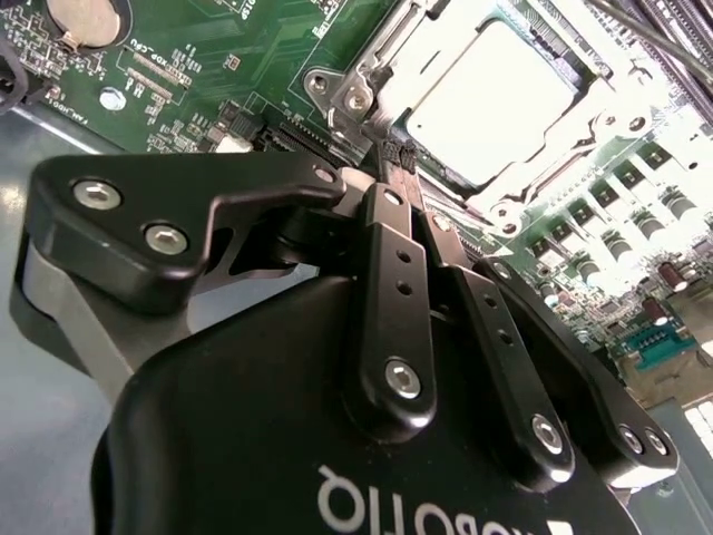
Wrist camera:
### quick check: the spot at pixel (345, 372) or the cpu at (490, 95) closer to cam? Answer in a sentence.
Comparing the spot at pixel (345, 372) with the cpu at (490, 95), the nearer to the camera is the spot at pixel (345, 372).

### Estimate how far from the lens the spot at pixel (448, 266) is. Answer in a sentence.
The z-distance from the camera to the spot at pixel (448, 266) is 11.3 centimeters.

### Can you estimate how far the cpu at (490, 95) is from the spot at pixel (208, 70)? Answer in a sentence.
The distance from the spot at pixel (208, 70) to the cpu at (490, 95) is 9.1 centimeters.

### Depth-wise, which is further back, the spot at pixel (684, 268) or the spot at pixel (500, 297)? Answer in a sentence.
Measured from the camera, the farther of the spot at pixel (684, 268) and the spot at pixel (500, 297) is the spot at pixel (684, 268).

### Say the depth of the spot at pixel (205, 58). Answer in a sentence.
The spot at pixel (205, 58) is at a depth of 14.0 centimeters.

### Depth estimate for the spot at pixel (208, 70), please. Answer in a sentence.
In camera coordinates, the spot at pixel (208, 70) has a depth of 14.3 centimeters.

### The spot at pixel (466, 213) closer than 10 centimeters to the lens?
nope

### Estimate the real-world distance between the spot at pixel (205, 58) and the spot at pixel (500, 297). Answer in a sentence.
The actual distance between the spot at pixel (205, 58) and the spot at pixel (500, 297) is close to 11.6 centimeters.

